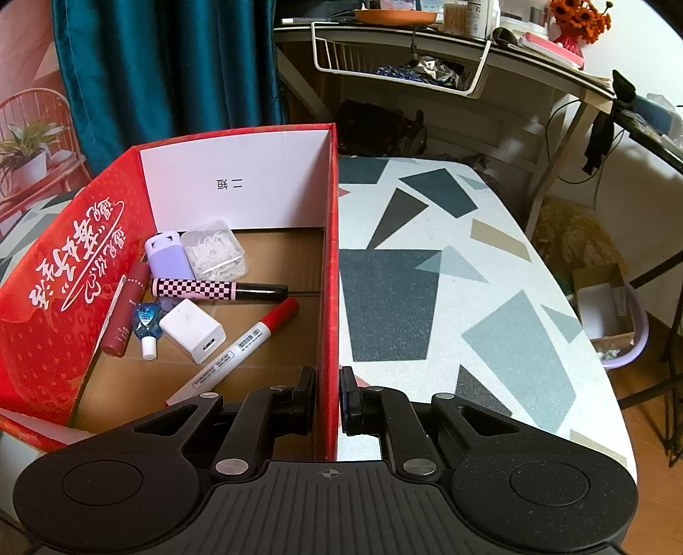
What distance is the black-and-pink checkered tube at x=214, y=289 from the camera at?
A. 26 cm
B. 14 cm
C. 7 cm
D. 50 cm
Answer:
A
From the camera, how far is the white charger block at x=193, y=331?
A. 34 cm
B. 24 cm
Answer:
B
Depth of the red cap at x=281, y=315 from the viewer?
A. 57 cm
B. 26 cm
Answer:
B
What's the range from the camera to the surface at x=193, y=331?
A. 40 cm
B. 24 cm
Answer:
B
Work out how far the white charger block at x=193, y=331 is from the lilac container at x=167, y=255.
A. 4 cm
B. 19 cm
C. 9 cm
Answer:
C
